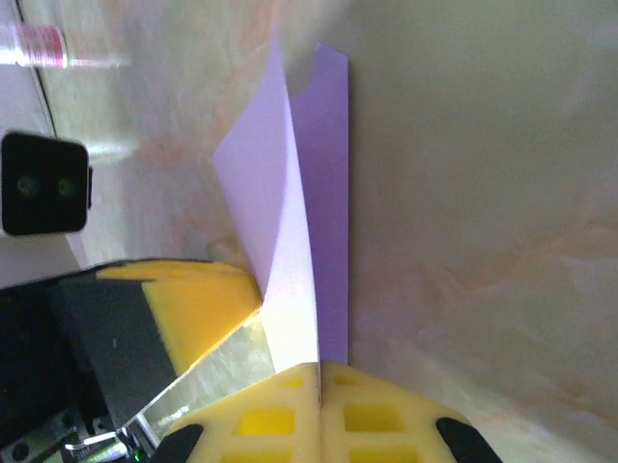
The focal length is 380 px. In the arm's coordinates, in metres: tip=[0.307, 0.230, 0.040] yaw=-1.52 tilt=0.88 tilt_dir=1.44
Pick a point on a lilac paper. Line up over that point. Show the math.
Lilac paper: pixel (319, 108)
Going straight down, the gripper lands at: (389, 337)
Gap right in the image ≈ -0.025 m
Gap up in the image ≈ 0.064 m
Image right, in the arm's axes = (cos(yaw), sin(yaw)) = (cos(-1.52), sin(-1.52)) = (0.051, -0.999)
Image up, in the arm's axes = (-sin(yaw), cos(yaw)) = (0.999, 0.051)
Move = gap right × image right + gap up × image up = -0.025 × (0.051, -0.999) + 0.064 × (0.999, 0.051) = (0.063, 0.028) m
Target = tip + move = (0.307, 0.230) + (0.063, 0.028) = (0.370, 0.258) m
Length of the move = √(0.063² + 0.028²) = 0.069 m
Lined up to begin with (within 0.02 m)? 0.069 ≥ 0.02, so no
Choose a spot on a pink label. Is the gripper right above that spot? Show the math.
Pink label: pixel (42, 42)
Going straight down, the gripper lands at: (389, 337)
Gap right in the image ≈ -0.321 m
Gap up in the image ≈ 0.124 m
Image right, in the arm's axes = (cos(yaw), sin(yaw)) = (cos(-1.52), sin(-1.52)) = (0.051, -0.999)
Image up, in the arm's axes = (-sin(yaw), cos(yaw)) = (0.999, 0.051)
Move = gap right × image right + gap up × image up = -0.321 × (0.051, -0.999) + 0.124 × (0.999, 0.051) = (0.108, 0.327) m
Target = tip + move = (0.307, 0.230) + (0.108, 0.327) = (0.415, 0.557) m
Length of the move = √(0.108² + 0.327²) = 0.344 m
Lined up (within 0.02 m)? 0.344 ≥ 0.02, so no
